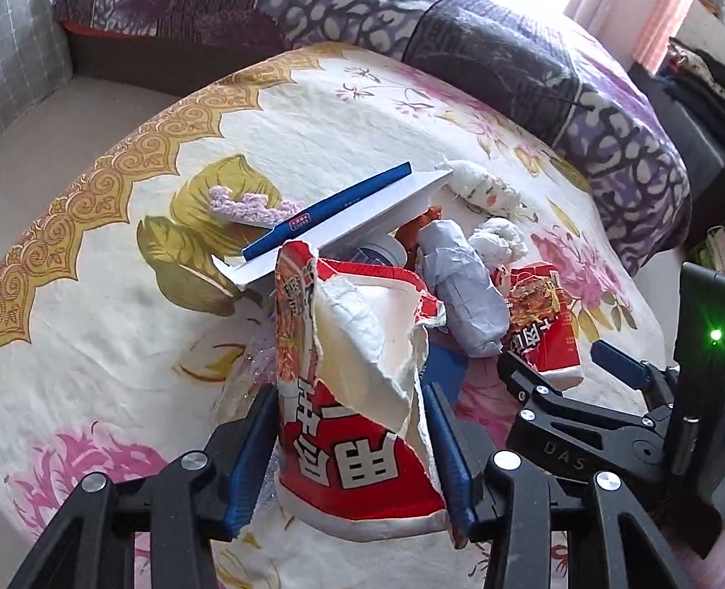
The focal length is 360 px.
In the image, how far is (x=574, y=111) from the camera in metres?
0.416

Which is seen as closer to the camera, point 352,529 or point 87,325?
point 352,529

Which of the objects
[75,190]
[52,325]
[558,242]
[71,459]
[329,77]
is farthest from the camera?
[329,77]

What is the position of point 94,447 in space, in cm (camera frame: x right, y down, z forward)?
(-16.3, 9.2, 15.7)

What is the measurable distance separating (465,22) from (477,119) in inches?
7.87

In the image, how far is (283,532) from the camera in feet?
0.536

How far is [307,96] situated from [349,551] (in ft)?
1.347

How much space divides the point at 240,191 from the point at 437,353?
0.197 meters

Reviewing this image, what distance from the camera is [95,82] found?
73.4 centimetres

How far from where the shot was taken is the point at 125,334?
19.5 cm

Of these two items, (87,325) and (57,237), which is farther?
(57,237)

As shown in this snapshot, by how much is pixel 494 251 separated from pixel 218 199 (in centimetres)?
20.7

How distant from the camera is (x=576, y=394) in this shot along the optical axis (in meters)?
0.244

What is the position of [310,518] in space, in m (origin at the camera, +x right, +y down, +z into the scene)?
(-0.014, 0.064, 0.086)

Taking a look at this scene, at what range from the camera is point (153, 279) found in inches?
8.56

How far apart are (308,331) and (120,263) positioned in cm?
21.2

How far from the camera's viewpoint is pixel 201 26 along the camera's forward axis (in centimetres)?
50.7

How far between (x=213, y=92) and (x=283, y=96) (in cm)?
8.7

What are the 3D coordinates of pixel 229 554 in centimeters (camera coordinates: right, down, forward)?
(-7.4, 14.5, 14.9)

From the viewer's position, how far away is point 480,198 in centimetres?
30.1

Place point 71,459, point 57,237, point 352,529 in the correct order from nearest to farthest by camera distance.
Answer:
point 352,529
point 71,459
point 57,237

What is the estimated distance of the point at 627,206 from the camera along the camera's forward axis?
0.444 metres

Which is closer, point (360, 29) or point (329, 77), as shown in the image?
point (329, 77)
